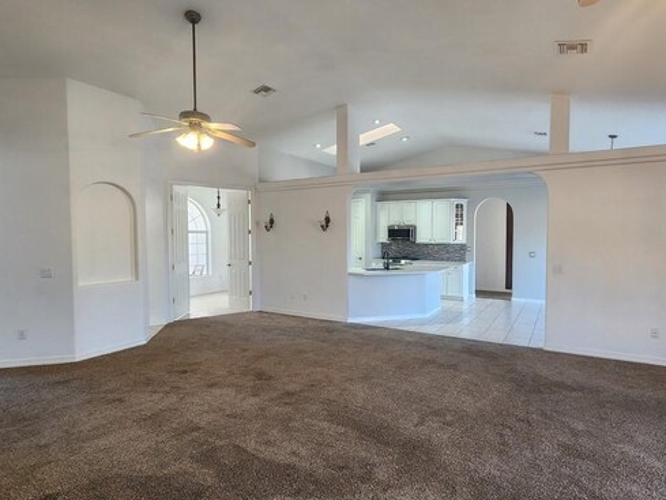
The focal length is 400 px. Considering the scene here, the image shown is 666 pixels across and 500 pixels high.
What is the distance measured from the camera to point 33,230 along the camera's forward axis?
4.78m

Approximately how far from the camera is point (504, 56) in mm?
3819

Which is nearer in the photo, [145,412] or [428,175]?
[145,412]

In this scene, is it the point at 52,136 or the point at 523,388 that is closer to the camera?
the point at 523,388

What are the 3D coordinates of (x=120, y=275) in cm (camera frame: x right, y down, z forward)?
(-272, 34, 545)

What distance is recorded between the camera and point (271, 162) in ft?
26.9

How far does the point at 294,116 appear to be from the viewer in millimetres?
6547

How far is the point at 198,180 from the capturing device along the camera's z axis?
713cm

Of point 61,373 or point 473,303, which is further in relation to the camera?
point 473,303

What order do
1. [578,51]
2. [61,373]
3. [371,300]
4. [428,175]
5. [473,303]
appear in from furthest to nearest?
[473,303]
[371,300]
[428,175]
[61,373]
[578,51]

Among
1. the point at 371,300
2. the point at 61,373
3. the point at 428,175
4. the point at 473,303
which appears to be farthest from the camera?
the point at 473,303

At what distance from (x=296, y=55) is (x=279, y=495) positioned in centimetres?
421

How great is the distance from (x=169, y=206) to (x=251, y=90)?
2.56 meters

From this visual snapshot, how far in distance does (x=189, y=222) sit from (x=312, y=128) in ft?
15.4

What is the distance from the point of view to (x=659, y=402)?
10.6ft

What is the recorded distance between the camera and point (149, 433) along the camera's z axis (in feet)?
10.1

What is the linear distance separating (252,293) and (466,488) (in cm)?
625

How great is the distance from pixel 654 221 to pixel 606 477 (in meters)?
3.24

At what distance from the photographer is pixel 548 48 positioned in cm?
351

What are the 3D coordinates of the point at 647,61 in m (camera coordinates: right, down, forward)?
(2.90, -1.74, 3.37)

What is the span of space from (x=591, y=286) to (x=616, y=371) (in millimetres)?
1033

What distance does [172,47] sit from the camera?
4.30 m

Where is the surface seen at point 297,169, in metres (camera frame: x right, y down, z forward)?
(-0.74, -1.77, 8.83)
